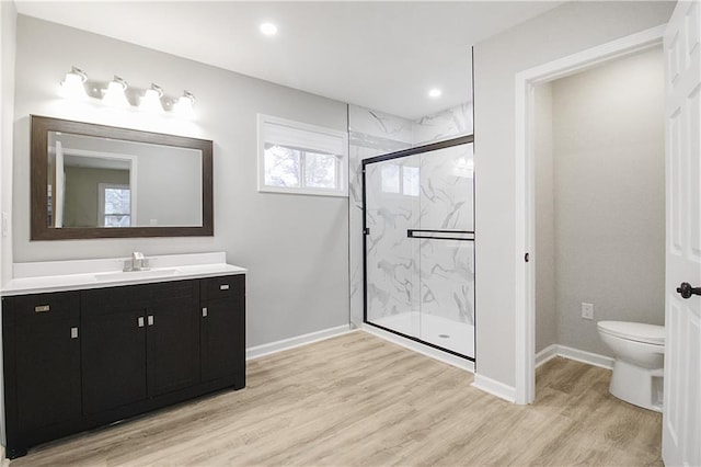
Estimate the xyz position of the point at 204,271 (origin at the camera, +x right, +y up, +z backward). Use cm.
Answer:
(-101, -26, -245)

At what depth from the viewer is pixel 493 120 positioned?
2.45m

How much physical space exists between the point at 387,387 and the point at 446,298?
4.74 feet

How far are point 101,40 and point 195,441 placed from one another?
2.66 meters

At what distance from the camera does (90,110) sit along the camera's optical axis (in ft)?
7.87

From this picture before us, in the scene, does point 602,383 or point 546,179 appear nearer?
point 602,383

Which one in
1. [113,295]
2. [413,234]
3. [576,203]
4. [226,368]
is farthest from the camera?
[413,234]

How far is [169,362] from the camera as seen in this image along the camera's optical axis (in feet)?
7.32

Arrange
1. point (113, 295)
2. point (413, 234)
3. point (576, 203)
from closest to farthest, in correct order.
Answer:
point (113, 295), point (576, 203), point (413, 234)

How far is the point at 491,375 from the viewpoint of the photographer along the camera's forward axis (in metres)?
2.50

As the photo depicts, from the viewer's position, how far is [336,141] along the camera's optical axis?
371 centimetres

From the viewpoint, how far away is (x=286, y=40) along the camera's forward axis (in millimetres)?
2492

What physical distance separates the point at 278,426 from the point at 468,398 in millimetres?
1251

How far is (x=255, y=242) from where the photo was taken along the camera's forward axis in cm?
315

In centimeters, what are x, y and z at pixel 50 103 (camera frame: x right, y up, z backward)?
(-192, 83, -228)

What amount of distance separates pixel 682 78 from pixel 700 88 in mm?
240

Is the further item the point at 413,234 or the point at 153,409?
the point at 413,234

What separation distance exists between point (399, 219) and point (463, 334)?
1294mm

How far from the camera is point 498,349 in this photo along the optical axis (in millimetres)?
2457

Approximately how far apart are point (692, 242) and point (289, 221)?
2.76 m

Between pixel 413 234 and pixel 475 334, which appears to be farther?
pixel 413 234

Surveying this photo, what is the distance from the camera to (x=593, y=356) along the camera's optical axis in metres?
2.93

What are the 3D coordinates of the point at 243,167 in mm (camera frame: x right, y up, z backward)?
(-925, 574, -3074)
